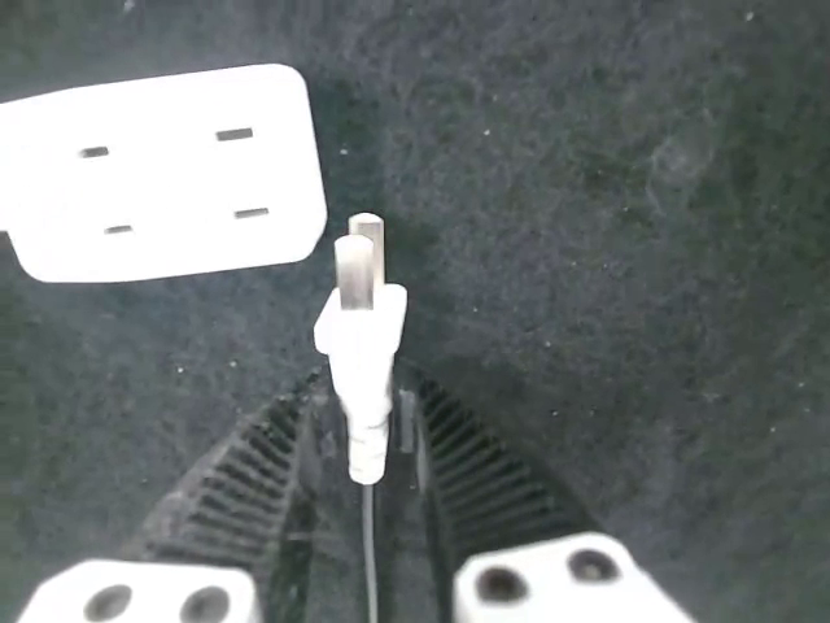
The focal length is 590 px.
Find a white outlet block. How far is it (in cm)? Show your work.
Position in the image: (164, 169)
Opposite edges: (146, 79), (170, 275)
Span in the image = sqrt((170 - 146)**2 + (275 - 79)**2) = 197 px
Physical span ~ 3.0 cm
Depth = focal length * physical span / span in the image = 590 * 3.0 / 197 = 9.0 cm
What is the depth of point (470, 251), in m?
0.116
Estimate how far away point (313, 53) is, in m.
0.102
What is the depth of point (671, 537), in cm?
14.3
